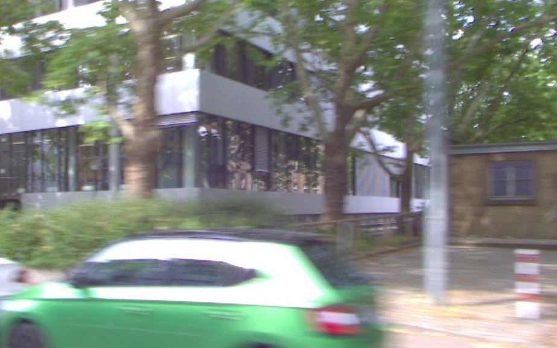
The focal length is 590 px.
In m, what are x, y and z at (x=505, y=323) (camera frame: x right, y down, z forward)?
(2.92, 1.87, 7.90)

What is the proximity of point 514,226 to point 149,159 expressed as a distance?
1529cm

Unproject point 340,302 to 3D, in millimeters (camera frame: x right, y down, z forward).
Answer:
(424, 867, 4156)

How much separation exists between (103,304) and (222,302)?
1174 millimetres

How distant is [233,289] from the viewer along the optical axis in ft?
14.6

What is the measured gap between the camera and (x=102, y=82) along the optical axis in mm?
12989

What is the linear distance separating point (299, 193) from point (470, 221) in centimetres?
1238

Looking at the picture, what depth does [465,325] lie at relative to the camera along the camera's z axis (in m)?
7.70

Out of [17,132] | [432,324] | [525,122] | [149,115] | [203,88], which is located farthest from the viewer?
[525,122]

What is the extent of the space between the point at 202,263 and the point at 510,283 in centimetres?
841

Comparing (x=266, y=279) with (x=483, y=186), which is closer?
(x=266, y=279)

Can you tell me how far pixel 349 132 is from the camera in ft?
63.8

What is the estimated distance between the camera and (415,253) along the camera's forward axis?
57.5 feet

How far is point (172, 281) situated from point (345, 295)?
4.40 ft

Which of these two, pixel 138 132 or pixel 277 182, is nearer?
pixel 138 132

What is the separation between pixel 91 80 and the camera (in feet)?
42.3

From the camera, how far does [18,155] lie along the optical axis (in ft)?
118

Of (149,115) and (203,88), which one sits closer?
(149,115)

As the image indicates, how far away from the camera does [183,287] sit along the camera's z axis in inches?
183

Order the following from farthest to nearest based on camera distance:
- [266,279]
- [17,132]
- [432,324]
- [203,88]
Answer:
[17,132] → [203,88] → [432,324] → [266,279]

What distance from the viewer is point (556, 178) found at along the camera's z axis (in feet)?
69.1

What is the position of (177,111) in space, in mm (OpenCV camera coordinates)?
(-4376, -2572, 25351)

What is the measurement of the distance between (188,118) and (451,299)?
1763 centimetres
